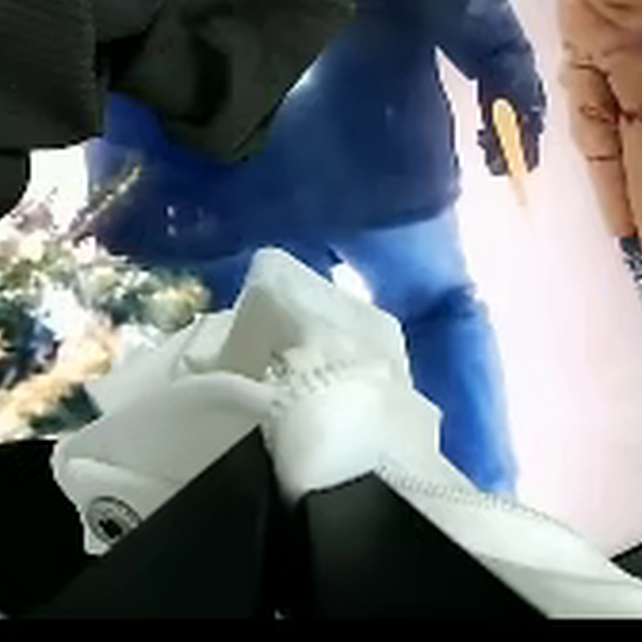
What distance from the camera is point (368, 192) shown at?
1.968 feet

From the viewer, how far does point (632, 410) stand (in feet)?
2.188

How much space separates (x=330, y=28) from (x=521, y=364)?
0.259 meters

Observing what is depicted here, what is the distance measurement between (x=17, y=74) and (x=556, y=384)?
0.403 m

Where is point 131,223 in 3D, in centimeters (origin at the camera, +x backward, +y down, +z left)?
(-53.8, -5.8, 11.2)

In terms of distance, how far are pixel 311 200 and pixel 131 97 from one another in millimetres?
128

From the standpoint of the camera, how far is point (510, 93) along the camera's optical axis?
25.62 inches

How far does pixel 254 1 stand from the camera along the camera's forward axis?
0.520 metres

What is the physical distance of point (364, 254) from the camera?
0.595 metres

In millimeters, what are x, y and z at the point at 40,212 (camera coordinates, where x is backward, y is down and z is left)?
(-517, -62, 161)

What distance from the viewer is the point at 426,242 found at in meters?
0.613

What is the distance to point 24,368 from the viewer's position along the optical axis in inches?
19.91

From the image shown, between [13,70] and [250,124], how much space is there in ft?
0.471

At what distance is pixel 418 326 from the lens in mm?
604

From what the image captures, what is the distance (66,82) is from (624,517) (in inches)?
18.59

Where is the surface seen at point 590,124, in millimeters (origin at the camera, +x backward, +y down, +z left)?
(-673, -142, -194)

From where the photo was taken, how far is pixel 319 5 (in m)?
0.524

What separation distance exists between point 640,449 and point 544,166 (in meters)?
0.212
